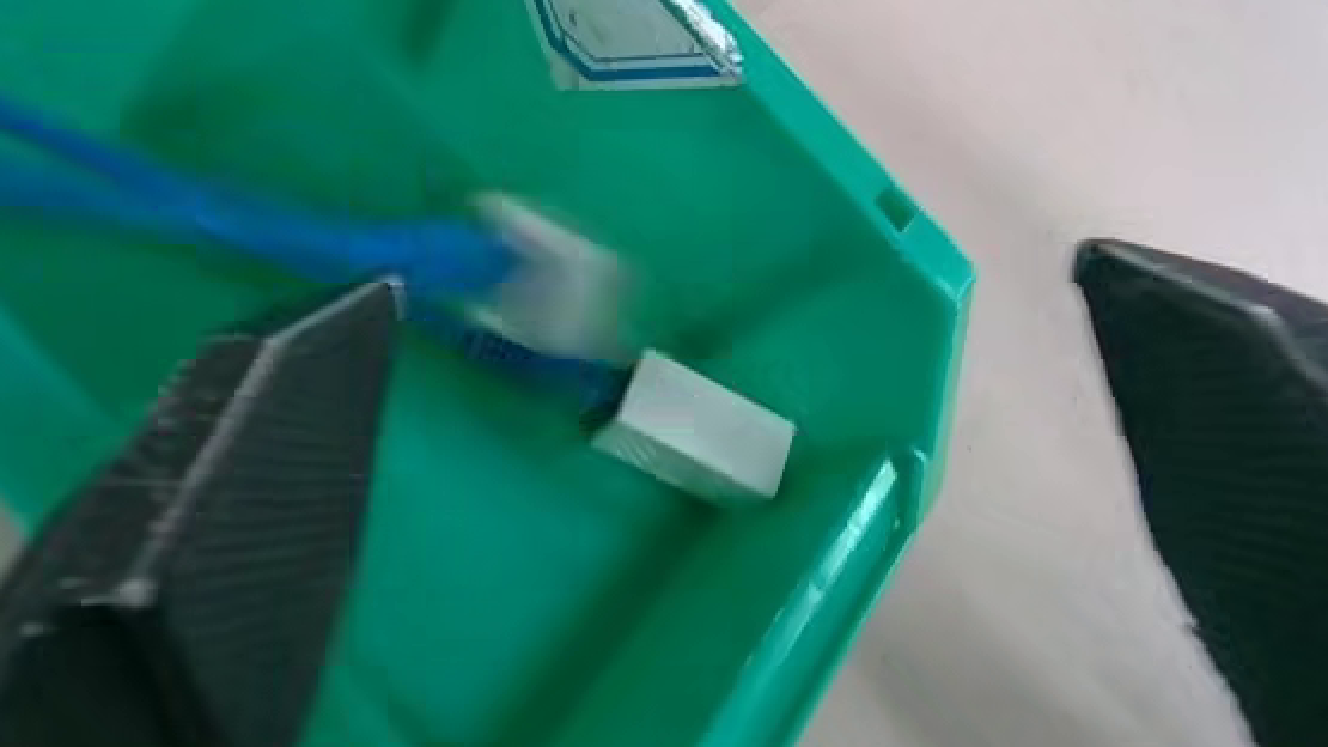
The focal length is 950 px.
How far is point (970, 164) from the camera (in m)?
0.302
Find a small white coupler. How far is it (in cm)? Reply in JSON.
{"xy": [690, 432], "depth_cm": 19.5}
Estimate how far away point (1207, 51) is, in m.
0.407
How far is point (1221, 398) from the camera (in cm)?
7.5
